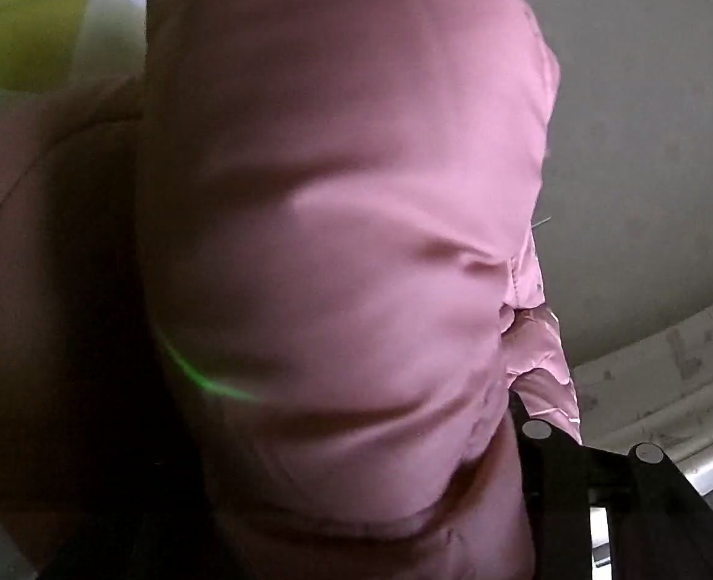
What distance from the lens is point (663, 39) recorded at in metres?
0.880

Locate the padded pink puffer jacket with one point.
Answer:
(341, 201)

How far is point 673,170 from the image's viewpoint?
100.7 centimetres

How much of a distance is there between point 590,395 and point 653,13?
150.0cm

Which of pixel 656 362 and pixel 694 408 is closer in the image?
pixel 694 408

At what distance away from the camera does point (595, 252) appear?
1.155m

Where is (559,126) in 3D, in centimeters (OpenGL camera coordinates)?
(69.2, 55.7, -109.0)

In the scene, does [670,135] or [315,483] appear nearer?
[315,483]

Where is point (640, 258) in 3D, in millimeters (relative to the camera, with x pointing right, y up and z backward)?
(1034, 98, -1112)

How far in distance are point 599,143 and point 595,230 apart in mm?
314

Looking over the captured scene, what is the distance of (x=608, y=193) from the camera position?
109.9 cm

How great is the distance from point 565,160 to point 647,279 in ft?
1.808

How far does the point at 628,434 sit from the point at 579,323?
1.815 feet

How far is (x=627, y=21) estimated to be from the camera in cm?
90.9

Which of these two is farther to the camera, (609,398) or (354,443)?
(609,398)

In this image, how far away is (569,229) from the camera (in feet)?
3.811

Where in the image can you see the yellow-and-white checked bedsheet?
(15,20)

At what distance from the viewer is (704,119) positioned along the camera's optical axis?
0.914 m

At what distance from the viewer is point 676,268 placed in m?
1.075
